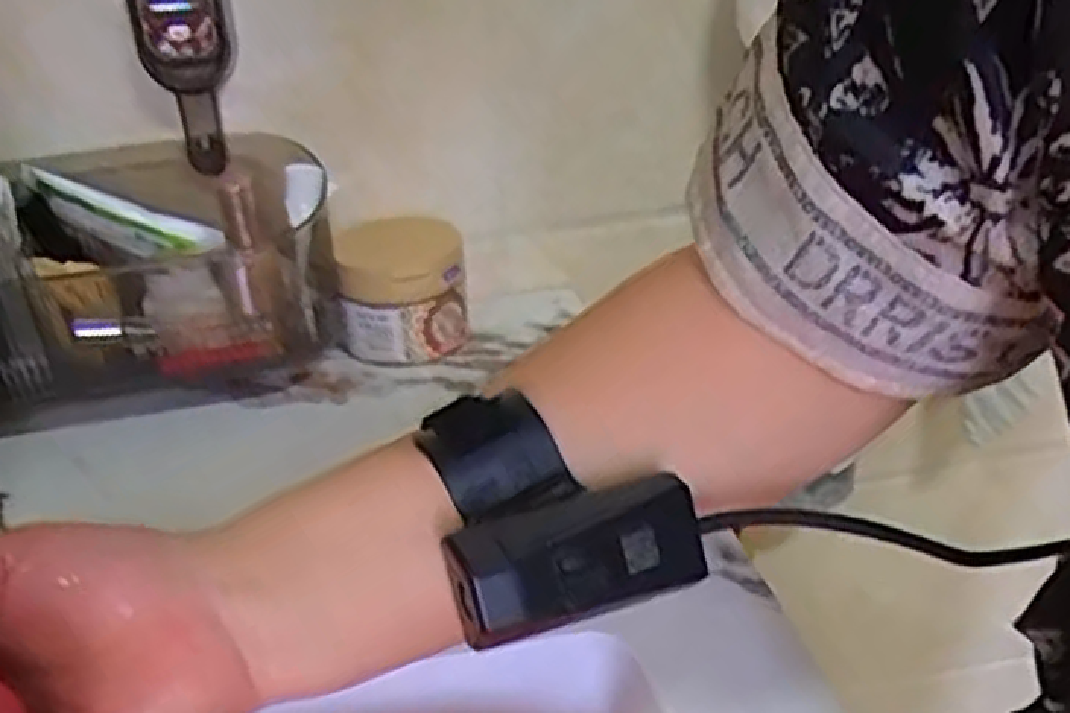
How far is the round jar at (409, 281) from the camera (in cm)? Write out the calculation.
Opposite edges: (401, 215), (401, 366)
Real size ≈ 11.2 cm
Size in pixels = 366 - 215 = 151 px
Focal length ≈ 1020 px
Depth = focal length * real size / size in pixels = 1020 * 11.2 / 151 = 75.7 cm
